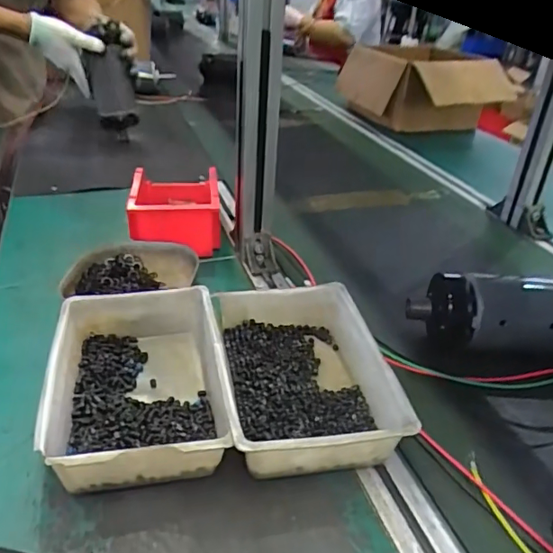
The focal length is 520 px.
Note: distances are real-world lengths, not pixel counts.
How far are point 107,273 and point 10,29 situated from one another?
1.908 feet

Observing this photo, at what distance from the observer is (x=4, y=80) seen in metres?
1.17

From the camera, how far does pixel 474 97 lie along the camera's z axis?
1.06 meters

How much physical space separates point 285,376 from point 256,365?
30mm

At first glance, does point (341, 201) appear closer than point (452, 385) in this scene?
No

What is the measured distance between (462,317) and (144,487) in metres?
0.33

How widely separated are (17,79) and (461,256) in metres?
1.04

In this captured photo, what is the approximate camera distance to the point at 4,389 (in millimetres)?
468

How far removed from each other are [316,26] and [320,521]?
1.72m

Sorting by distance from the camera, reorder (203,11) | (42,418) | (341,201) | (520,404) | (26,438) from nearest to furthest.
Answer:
(42,418)
(26,438)
(520,404)
(341,201)
(203,11)

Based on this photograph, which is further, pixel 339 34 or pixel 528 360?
pixel 339 34

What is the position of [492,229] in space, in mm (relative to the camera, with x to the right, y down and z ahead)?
(330, -72, 791)

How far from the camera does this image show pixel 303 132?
1.10 meters

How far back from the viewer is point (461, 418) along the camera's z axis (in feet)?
1.56

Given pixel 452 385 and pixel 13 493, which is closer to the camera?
pixel 13 493

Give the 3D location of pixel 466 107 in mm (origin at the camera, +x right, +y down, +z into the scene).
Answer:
(402, -356, 1091)

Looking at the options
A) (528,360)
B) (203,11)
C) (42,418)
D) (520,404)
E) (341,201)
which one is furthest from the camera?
(203,11)

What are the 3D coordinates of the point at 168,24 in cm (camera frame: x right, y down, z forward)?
(-43.8, -102.4, 210.4)

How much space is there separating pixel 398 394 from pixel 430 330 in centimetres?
12.8

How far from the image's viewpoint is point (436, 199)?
85.7 cm

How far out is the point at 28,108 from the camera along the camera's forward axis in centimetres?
115.2

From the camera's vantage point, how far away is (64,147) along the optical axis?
40.00 inches

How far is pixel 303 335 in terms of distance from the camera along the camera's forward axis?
21.57 inches
